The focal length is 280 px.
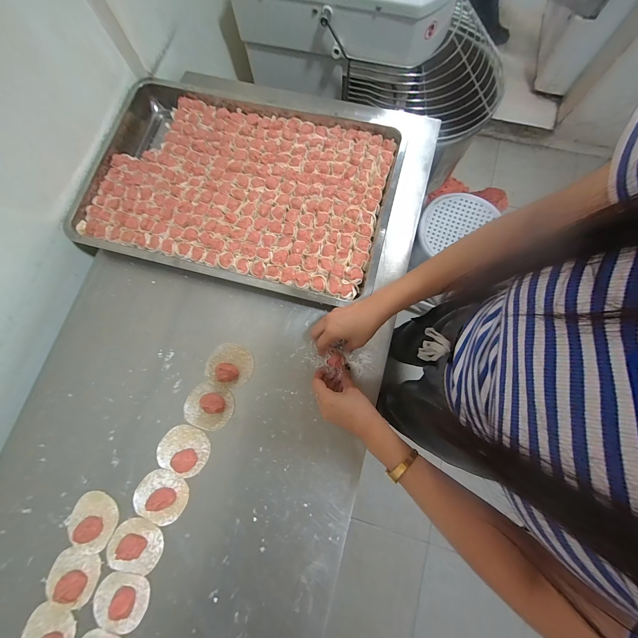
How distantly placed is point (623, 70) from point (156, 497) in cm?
195.8

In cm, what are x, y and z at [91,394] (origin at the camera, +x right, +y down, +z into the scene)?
(-40.5, 13.5, 49.9)

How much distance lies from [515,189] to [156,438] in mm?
1914

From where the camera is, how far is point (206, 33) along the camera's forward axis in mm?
748

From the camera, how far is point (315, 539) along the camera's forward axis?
43.7cm

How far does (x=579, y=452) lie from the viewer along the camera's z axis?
0.527ft

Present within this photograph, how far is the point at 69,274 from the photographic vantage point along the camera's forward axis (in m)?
0.567

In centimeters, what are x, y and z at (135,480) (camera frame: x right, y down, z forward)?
(-30.6, 27.0, 46.7)

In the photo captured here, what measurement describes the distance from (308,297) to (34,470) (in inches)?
21.77

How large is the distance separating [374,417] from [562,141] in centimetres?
176.5

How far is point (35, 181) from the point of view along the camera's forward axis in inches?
19.17

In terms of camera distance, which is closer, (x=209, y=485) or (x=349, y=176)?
(x=209, y=485)

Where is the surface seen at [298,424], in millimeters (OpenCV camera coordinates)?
(-35, 180, 477)

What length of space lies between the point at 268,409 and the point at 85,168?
0.590 metres

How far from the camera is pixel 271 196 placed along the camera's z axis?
21.37 inches

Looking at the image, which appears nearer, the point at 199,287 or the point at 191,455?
the point at 191,455

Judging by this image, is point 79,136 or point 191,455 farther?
point 79,136

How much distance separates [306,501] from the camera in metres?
0.450

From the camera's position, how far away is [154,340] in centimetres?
51.8

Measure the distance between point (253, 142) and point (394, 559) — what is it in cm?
151.6

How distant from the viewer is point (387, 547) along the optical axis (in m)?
1.133
